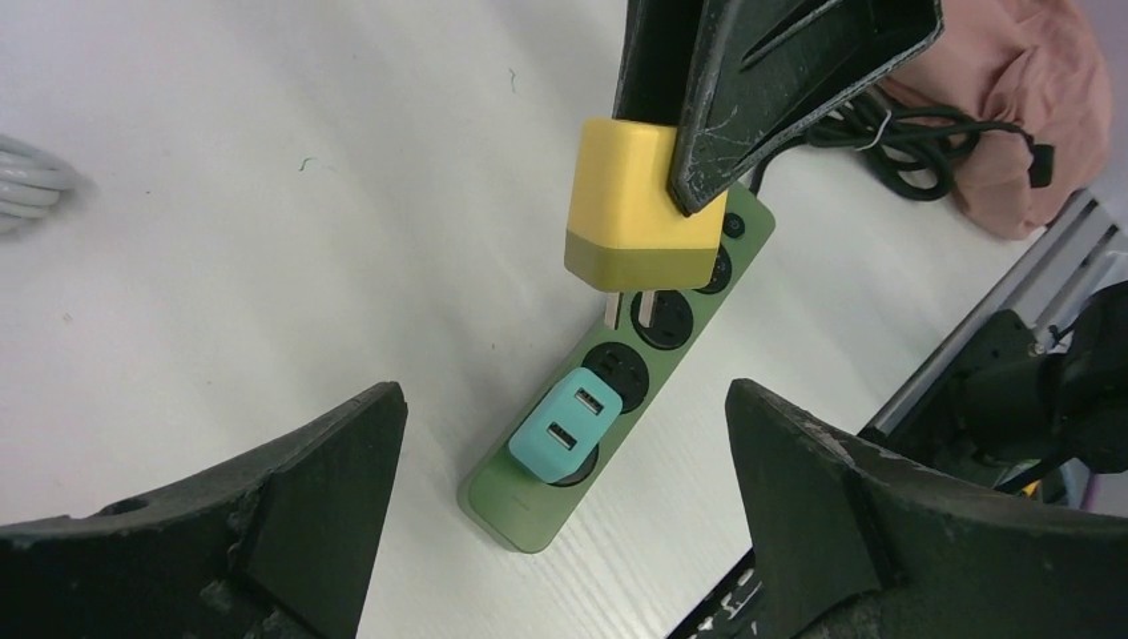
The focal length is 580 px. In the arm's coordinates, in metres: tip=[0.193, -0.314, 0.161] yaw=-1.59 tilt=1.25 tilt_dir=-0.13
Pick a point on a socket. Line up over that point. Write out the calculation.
Socket: pixel (519, 506)
Spot straight below the gripper: (474, 458)
Error right in the image ≈ 0.017 m
Error up in the image ≈ -0.024 m
Image right, in the arm's axes = (cos(yaw), sin(yaw)) = (cos(-1.59), sin(-1.59)) = (-0.019, -1.000)
Image up, in the arm's axes = (-sin(yaw), cos(yaw)) = (1.000, -0.019)
Move = error right · image right + error up · image up = 0.017 · (-0.019, -1.000) + (-0.024) · (1.000, -0.019) = (-0.024, -0.017) m
Target = tip + move = (0.193, -0.314) + (-0.024, -0.017) = (0.169, -0.331) m
Distance to move = √((-0.024)² + (-0.017)²) = 0.029 m
Lined up already (within 0.02 m)? 0.029 ≥ 0.02, so no
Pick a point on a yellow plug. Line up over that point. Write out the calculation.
Yellow plug: pixel (640, 246)
Spot straight below the gripper: (474, 458)
Error right in the image ≈ 0.016 m
Error up in the image ≈ 0.037 m
Image right, in the arm's axes = (cos(yaw), sin(yaw)) = (cos(-1.59), sin(-1.59)) = (-0.019, -1.000)
Image up, in the arm's axes = (-sin(yaw), cos(yaw)) = (1.000, -0.019)
Move = error right · image right + error up · image up = 0.016 · (-0.019, -1.000) + 0.037 · (1.000, -0.019) = (0.037, -0.017) m
Target = tip + move = (0.193, -0.314) + (0.037, -0.017) = (0.230, -0.331) m
Distance to move = √(0.037² + (-0.017)²) = 0.041 m
Lined up already (within 0.02 m)? 0.041 ≥ 0.02, so no
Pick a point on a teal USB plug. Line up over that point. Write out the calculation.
Teal USB plug: pixel (558, 435)
Spot straight below the gripper: (474, 458)
Error right in the image ≈ 0.022 m
Error up in the image ≈ 0.001 m
Image right, in the arm's axes = (cos(yaw), sin(yaw)) = (cos(-1.59), sin(-1.59)) = (-0.019, -1.000)
Image up, in the arm's axes = (-sin(yaw), cos(yaw)) = (1.000, -0.019)
Move = error right · image right + error up · image up = 0.022 · (-0.019, -1.000) + 0.001 · (1.000, -0.019) = (0.001, -0.022) m
Target = tip + move = (0.193, -0.314) + (0.001, -0.022) = (0.194, -0.336) m
Distance to move = √(0.001² + (-0.022)²) = 0.022 m
Lined up already (within 0.02 m)? 0.022 ≥ 0.02, so no
